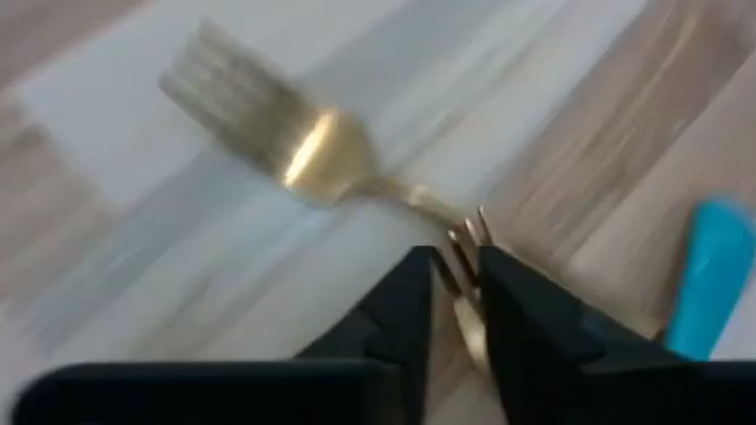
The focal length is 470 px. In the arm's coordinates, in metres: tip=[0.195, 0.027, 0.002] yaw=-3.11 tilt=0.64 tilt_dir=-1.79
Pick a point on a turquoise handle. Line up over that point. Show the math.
Turquoise handle: pixel (723, 245)
Where the gripper would land: (441, 273)
Offset right in the image ≈ 0.081 m
Offset up in the image ≈ 0.008 m
Image right, in the arm's axes = (cos(yaw), sin(yaw)) = (cos(-3.11), sin(-3.11)) = (-1.000, -0.032)
Image up, in the arm's axes = (-sin(yaw), cos(yaw)) = (0.032, -1.000)
Move = offset right × image right + offset up × image up = 0.081 × (-1.000, -0.032) + 0.008 × (0.032, -1.000) = (-0.081, -0.011) m
Goal = tip + move = (0.195, 0.027) + (-0.081, -0.011) = (0.114, 0.016) m
Distance to move = √((-0.081)² + (-0.011)²) = 0.082 m
Already lined up (within 0.02 m)? 0.082 ≥ 0.02, so no
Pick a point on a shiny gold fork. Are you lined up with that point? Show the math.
Shiny gold fork: pixel (302, 140)
Where the gripper would land: (441, 273)
Offset right in the image ≈ -0.038 m
Offset up in the image ≈ 0.034 m
Image right, in the arm's axes = (cos(yaw), sin(yaw)) = (cos(-3.11), sin(-3.11)) = (-1.000, -0.032)
Image up, in the arm's axes = (-sin(yaw), cos(yaw)) = (0.032, -1.000)
Move = offset right × image right + offset up × image up = -0.038 × (-1.000, -0.032) + 0.034 × (0.032, -1.000) = (0.039, -0.033) m
Goal = tip + move = (0.195, 0.027) + (0.039, -0.033) = (0.234, -0.006) m
Distance to move = √(0.039² + (-0.033)²) = 0.051 m
Lined up (within 0.02 m)? 0.051 ≥ 0.02, so no
